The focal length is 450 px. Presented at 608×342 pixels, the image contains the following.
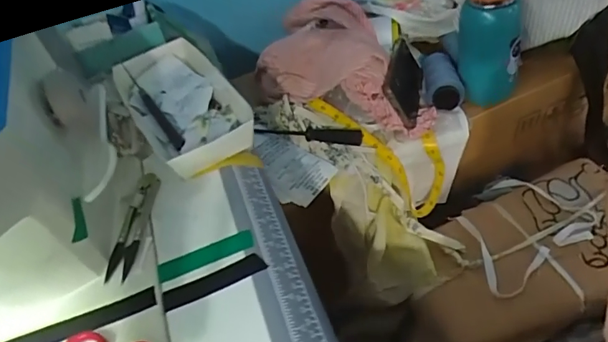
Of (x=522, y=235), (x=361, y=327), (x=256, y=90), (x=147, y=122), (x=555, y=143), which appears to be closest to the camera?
(x=147, y=122)

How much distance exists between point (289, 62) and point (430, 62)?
0.236m

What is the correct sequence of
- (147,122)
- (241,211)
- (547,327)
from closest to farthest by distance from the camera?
(241,211) → (147,122) → (547,327)

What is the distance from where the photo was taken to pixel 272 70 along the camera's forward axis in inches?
27.87

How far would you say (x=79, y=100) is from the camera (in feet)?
1.095

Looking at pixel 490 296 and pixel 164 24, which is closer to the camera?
pixel 164 24

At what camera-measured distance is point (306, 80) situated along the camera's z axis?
673mm

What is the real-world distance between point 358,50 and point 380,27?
108 millimetres

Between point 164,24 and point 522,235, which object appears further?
point 522,235

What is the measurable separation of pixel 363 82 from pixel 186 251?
369mm

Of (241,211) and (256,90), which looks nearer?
(241,211)

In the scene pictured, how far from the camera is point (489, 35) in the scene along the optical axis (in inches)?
23.19

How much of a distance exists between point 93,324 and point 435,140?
488 mm

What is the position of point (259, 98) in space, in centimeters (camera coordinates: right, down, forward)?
(-7.3, -11.8, 73.1)

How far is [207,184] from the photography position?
0.395 m

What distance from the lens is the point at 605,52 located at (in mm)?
703

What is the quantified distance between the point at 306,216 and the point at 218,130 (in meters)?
0.240

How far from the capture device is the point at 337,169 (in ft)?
2.021

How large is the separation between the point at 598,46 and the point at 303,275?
2.077ft

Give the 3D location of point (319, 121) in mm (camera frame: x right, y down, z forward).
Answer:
(23, -73, 658)

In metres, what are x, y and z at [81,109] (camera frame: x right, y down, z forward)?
(-0.165, -0.046, 0.333)

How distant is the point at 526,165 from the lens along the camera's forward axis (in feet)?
2.881

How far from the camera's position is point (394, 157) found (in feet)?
2.097
